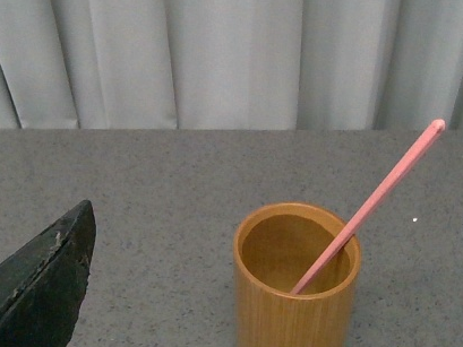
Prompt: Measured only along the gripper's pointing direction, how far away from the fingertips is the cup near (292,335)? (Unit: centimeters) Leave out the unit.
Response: 9.0

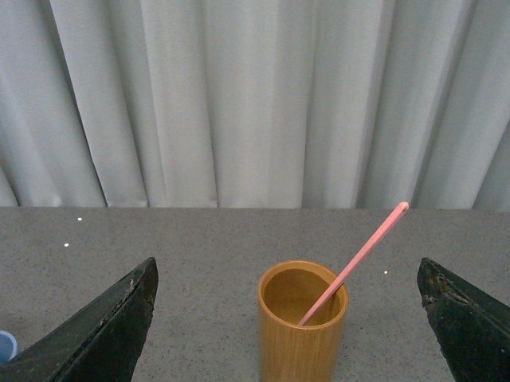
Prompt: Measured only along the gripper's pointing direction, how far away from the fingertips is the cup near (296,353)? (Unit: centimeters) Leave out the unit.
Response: 8.7

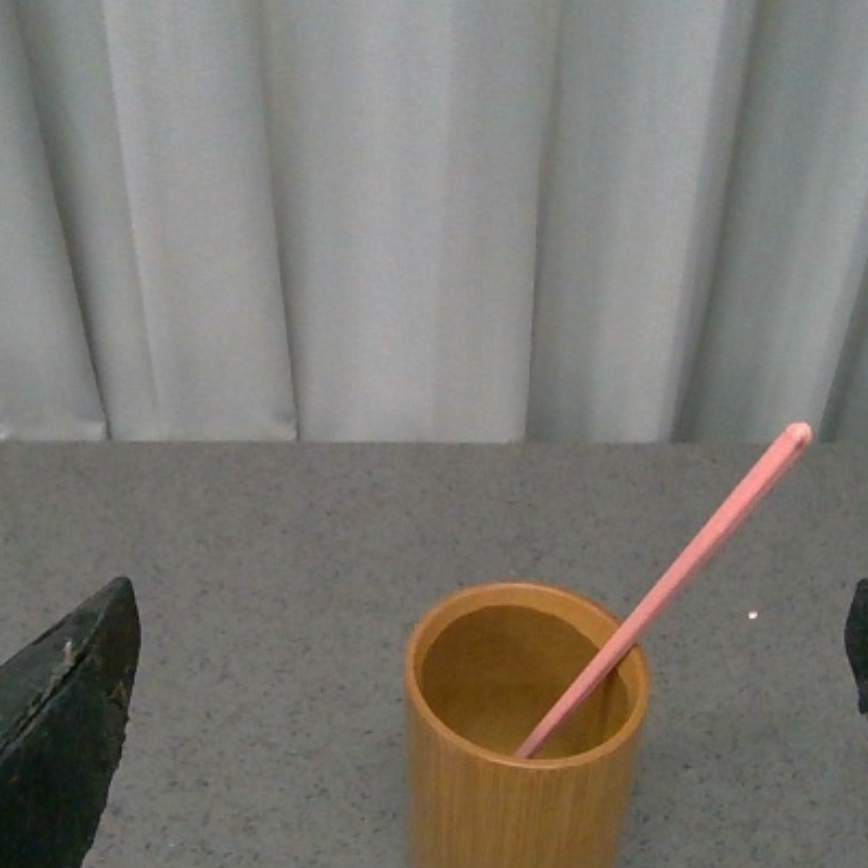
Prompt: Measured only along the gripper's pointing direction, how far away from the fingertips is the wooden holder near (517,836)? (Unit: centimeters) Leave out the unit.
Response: 9.0

